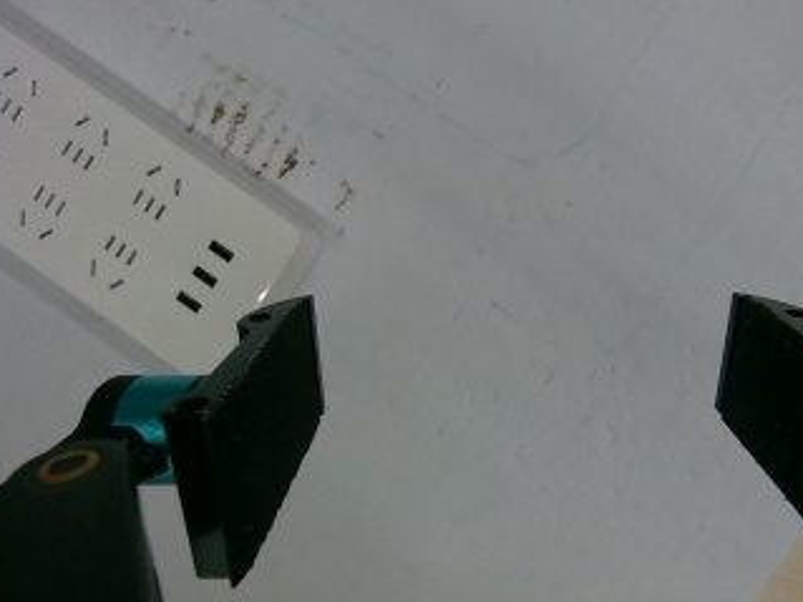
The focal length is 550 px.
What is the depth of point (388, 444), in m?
0.272
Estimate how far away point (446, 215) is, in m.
0.270
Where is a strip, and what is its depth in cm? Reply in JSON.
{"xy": [91, 212], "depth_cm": 25.1}
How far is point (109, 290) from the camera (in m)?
0.252
